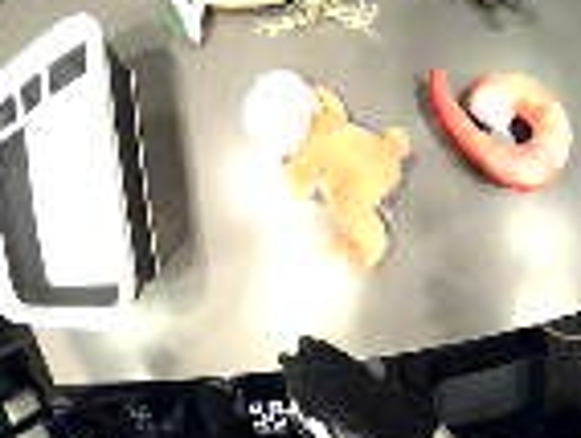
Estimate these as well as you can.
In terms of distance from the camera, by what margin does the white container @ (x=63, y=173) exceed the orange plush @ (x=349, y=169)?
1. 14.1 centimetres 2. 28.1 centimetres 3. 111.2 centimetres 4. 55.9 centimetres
1.
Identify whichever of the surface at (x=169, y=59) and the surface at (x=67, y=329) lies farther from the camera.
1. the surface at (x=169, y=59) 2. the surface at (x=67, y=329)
2.
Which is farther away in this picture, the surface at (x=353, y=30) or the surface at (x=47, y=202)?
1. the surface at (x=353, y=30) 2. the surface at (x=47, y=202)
2.
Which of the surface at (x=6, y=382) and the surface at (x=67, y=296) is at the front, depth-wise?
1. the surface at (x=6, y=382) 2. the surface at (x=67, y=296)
2.
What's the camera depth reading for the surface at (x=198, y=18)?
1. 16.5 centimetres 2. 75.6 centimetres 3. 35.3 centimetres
3.
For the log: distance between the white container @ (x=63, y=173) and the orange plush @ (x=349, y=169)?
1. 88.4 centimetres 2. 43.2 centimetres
2.
